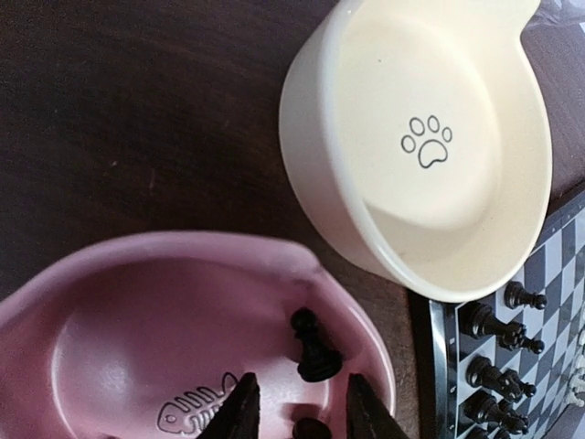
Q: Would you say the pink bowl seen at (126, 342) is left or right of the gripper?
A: left
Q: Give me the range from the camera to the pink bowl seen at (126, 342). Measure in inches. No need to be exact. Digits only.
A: 3
